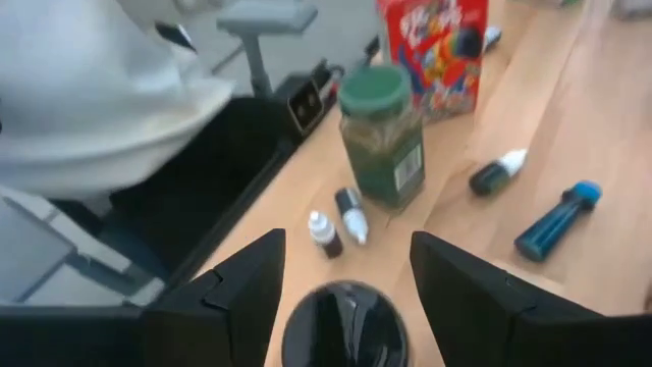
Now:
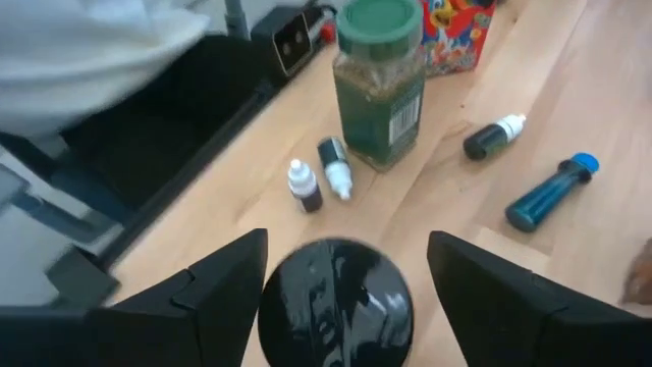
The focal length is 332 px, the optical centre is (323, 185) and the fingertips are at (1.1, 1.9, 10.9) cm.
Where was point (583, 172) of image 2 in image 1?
[585, 201]
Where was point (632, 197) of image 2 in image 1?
[640, 223]
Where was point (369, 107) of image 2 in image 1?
[374, 161]
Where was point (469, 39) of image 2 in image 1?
[463, 86]
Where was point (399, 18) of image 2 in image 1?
[391, 86]
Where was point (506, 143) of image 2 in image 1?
[509, 178]
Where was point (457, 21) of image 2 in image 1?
[451, 72]
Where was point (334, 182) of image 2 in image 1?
[352, 228]
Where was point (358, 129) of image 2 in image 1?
[368, 179]
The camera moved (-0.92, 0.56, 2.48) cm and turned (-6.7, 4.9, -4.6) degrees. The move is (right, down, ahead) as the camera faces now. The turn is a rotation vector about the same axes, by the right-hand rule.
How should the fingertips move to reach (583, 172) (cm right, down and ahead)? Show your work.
Same point in image 1: (585, 201)
Lens distortion: small
Without the rotation = (585, 201) rotated by (6.7, -4.9, 4.6) degrees = (541, 181)
Parallax in x = 541 - 583 = -42 px
Pixels from centre = 541 - 323 = 218 px
Depth = (focal length * move right - pixels from centre * move ahead) / parallax = (332 * (-0.92) - 218 * 2.48) / (-42) = (-305.44 - 540.64) / (-42) = -846.08 / (-42) = 20.1 cm
Right of the camera ~ 16.0 cm
Down from the camera ~ -0.8 cm
Offset = (right, down, depth) - fingertips = (16.0, -0.8, 20.1) - (1.1, 1.9, 10.9) = (14.9, -2.7, 9.2) cm
Between the fingers? no
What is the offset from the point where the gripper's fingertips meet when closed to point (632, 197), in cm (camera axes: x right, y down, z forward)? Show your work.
Same point in image 1: (640, 223)
Lens distortion: small
Without the rotation = (640, 223) rotated by (6.7, -4.9, 4.6) degrees = (585, 205)
Parallax in x = 585 - 632 = -47 px
Pixels from centre = 585 - 323 = 262 px
Depth = (focal length * move right - pixels from centre * move ahead) / parallax = (332 * (-0.92) - 262 * 2.48) / (-47) = (-305.44 - 649.76) / (-47) = -955.2 / (-47) = 20.3 cm
Right of the camera ~ 19.2 cm
Down from the camera ~ 0.7 cm
Offset = (right, down, depth) - fingertips = (19.2, 0.7, 20.3) - (1.1, 1.9, 10.9) = (18.1, -1.2, 9.4) cm
Between the fingers? no
